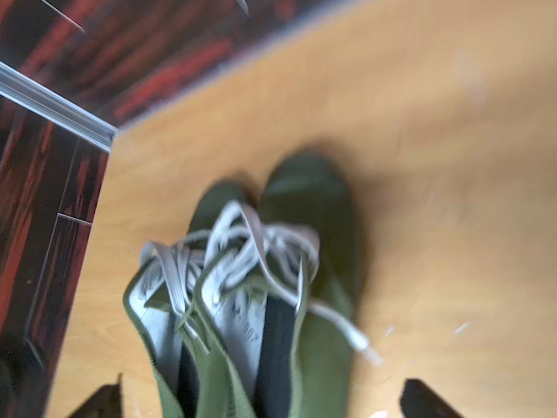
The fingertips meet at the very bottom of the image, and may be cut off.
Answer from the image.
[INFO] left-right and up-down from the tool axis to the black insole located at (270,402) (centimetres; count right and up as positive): (1.3, -11.7)
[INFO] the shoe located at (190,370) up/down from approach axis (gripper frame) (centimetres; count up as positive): -14.0
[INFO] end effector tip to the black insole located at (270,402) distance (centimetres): 14.3
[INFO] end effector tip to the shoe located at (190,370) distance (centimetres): 19.6
